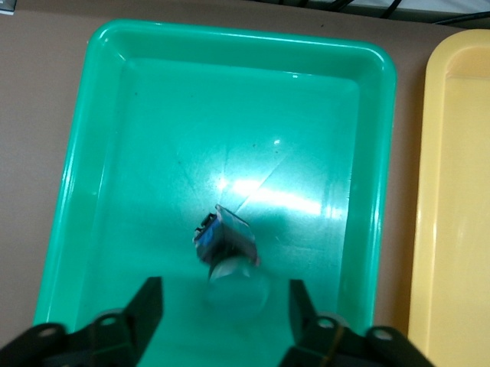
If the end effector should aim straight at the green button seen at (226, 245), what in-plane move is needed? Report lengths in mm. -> Left 3 mm, up 16 mm
